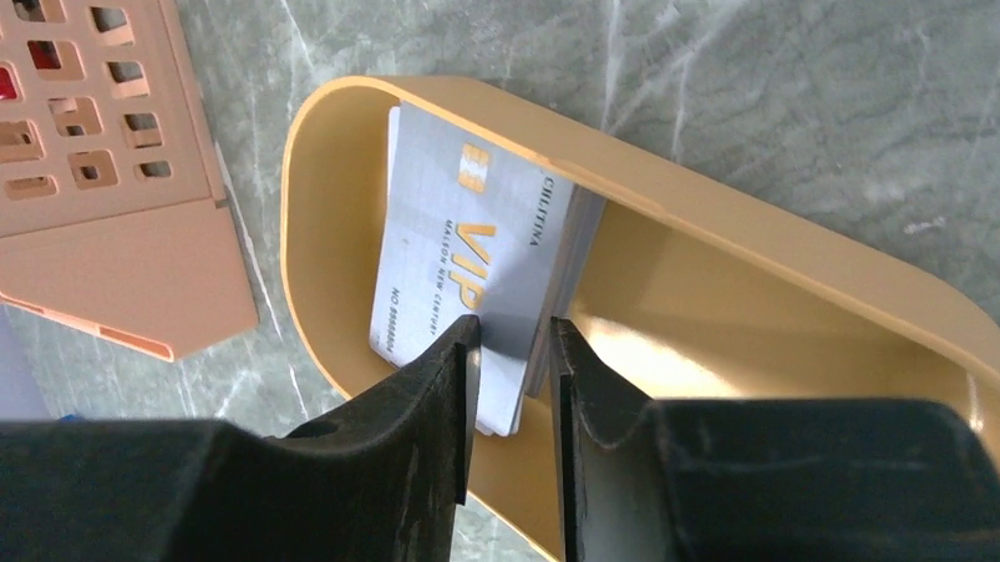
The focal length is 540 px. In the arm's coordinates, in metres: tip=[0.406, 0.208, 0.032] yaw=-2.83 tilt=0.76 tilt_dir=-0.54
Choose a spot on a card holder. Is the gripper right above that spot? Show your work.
Card holder: pixel (739, 305)
Spot straight below the gripper: (516, 330)
Error right in the picture: about 0.051 m
Error up in the picture: about 0.010 m
Picture right, in the arm's axes = (cos(yaw), sin(yaw)) = (cos(-2.83), sin(-2.83)) = (-0.952, -0.307)
Picture up, in the arm's axes = (-sin(yaw), cos(yaw)) = (0.307, -0.952)
Move = error right * picture right + error up * picture up = 0.051 * (-0.952, -0.307) + 0.010 * (0.307, -0.952) = (-0.045, -0.025) m
Target = tip + move = (0.406, 0.208) + (-0.045, -0.025) = (0.361, 0.183) m
Length of the move = sqrt((-0.045)^2 + (-0.025)^2) = 0.051 m
Lined up (within 0.02 m)? 0.051 >= 0.02, so no
